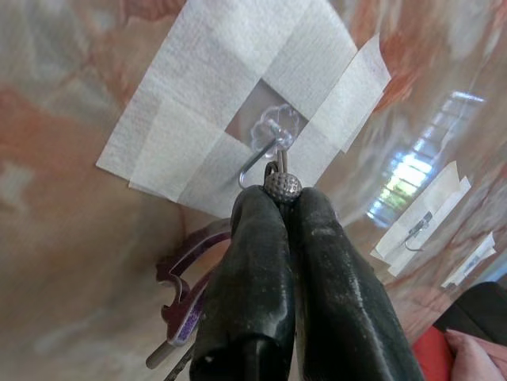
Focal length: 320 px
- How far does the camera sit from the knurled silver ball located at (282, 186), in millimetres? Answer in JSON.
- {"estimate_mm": 113}
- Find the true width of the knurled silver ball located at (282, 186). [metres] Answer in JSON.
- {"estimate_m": 0.014}
